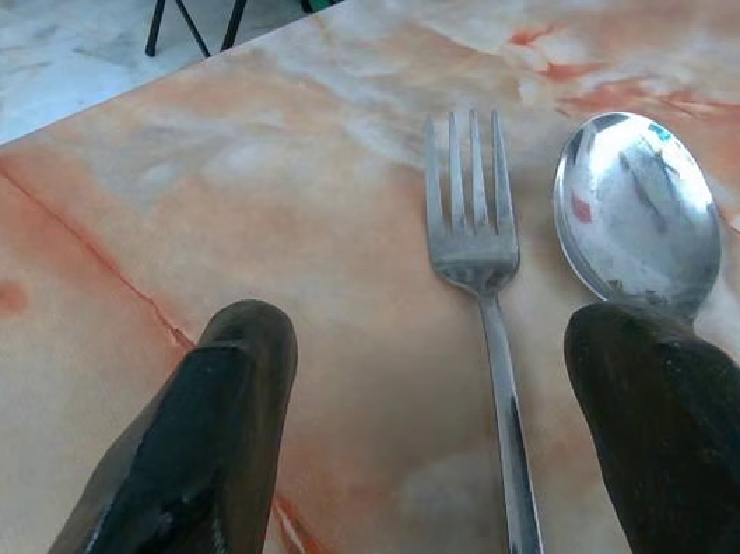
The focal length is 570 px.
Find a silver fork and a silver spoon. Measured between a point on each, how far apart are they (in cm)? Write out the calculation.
Silver fork: pixel (473, 252), depth ≈ 14.2 cm
Silver spoon: pixel (635, 210), depth ≈ 13.1 cm
Gap in the image plane ≈ 3.7 cm
Depth gap = 14.2 - 13.1 = 1.1 cm
Distance = √(gap in the image plane² + depth gap²) = √(3.7² + 1.1²) = 3.9 cm
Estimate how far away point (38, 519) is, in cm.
11.3
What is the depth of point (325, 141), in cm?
17.1
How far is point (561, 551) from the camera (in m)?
0.102
